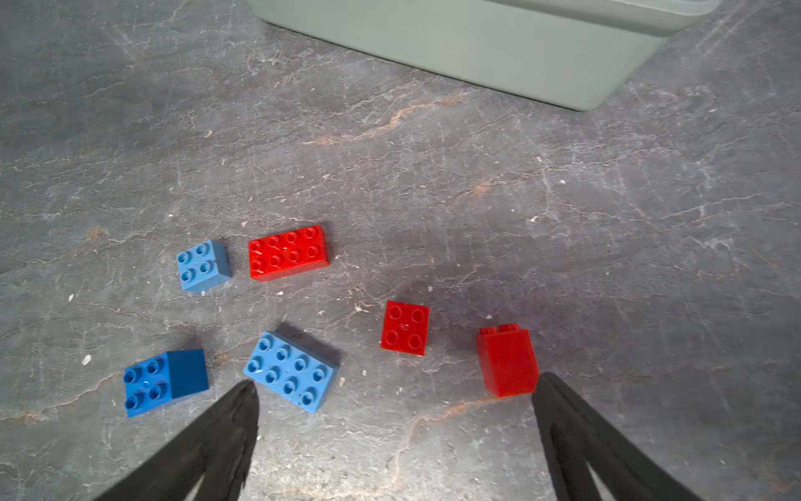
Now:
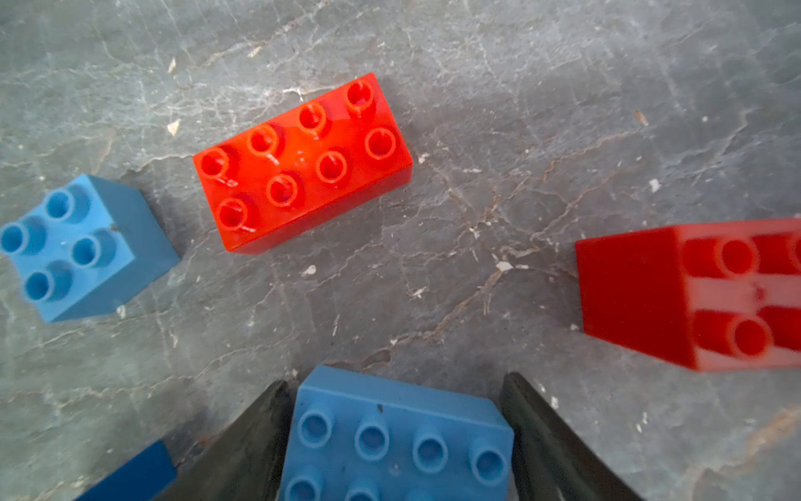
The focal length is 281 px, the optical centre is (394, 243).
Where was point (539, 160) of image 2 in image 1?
[384, 267]
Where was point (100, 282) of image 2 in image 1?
[204, 279]
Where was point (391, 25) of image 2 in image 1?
[339, 200]
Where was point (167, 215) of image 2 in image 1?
[231, 258]
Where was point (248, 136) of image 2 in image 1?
[268, 238]
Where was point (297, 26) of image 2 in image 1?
[302, 193]
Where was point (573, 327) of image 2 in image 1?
[380, 342]
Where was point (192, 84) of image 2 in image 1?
[256, 208]
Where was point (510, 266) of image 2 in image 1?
[360, 309]
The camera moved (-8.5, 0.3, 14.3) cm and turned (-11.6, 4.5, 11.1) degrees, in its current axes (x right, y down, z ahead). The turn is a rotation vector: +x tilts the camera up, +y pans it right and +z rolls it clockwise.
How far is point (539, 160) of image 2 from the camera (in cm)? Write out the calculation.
Match in image 1: (384, 267)
Lens distortion: small
Without the rotation = (384, 267) rotated by (11.6, -4.5, -11.1) degrees = (361, 214)
Shift in x = 361 − 539 = -178 px
Pixels from centre = 361 − 394 = -33 px
Depth = (focal length × move right − pixels from centre × move ahead) ÷ shift = (281 × (-8.5) − (-33) × 14.3) ÷ (-178) = (-2388.5 − (-471.9)) ÷ (-178) = -1916.6 ÷ (-178) = 10.8 cm
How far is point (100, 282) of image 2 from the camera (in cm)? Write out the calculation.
Match in image 1: (204, 279)
Lens distortion: small
Without the rotation = (204, 279) rotated by (11.6, -4.5, -11.1) degrees = (180, 262)
Shift in x = 180 − 100 = 80 px
Pixels from centre = 180 − 394 = -214 px
Depth = (focal length × move right − pixels from centre × move ahead) ÷ shift = (281 × (-8.5) − (-214) × 14.3) ÷ 80 = (-2388.5 − (-3060.2)) ÷ 80 = 671.7 ÷ 80 = 8.4 cm
